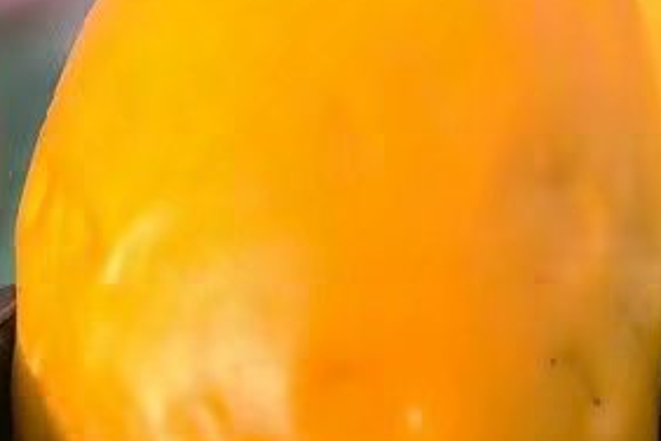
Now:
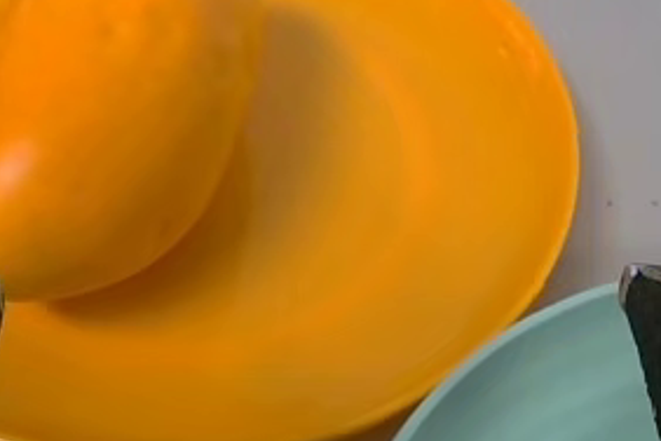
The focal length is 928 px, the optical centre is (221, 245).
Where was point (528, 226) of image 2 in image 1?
out of view
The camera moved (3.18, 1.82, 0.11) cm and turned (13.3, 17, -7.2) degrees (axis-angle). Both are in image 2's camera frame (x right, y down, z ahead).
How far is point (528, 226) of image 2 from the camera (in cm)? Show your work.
In image 1: out of view, so can't triangulate
Depth: about 21.2 cm
